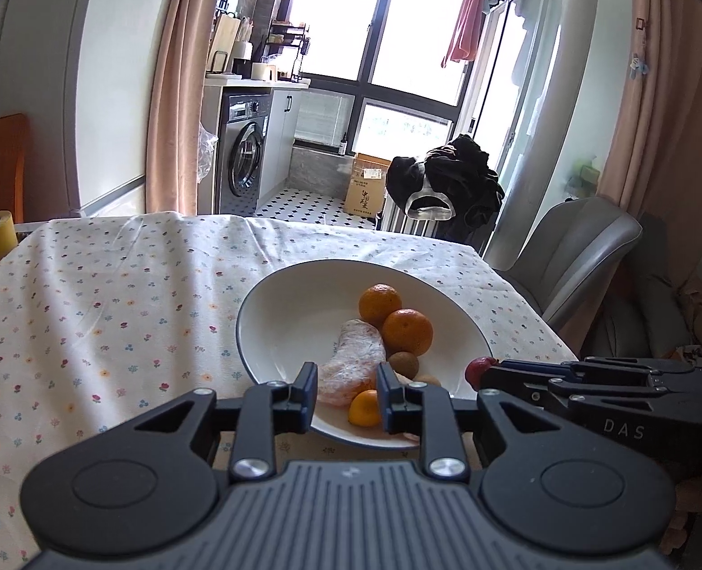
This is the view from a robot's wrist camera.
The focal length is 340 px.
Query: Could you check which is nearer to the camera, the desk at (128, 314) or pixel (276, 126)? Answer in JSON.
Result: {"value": "desk at (128, 314)"}
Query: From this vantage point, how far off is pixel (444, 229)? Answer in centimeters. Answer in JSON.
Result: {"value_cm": 122.0}
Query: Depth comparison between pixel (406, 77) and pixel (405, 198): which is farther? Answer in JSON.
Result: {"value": "pixel (406, 77)"}
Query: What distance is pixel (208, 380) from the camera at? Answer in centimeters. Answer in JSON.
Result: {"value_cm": 22.1}
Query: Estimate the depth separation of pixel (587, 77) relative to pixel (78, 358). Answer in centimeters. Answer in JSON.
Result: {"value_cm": 64.0}
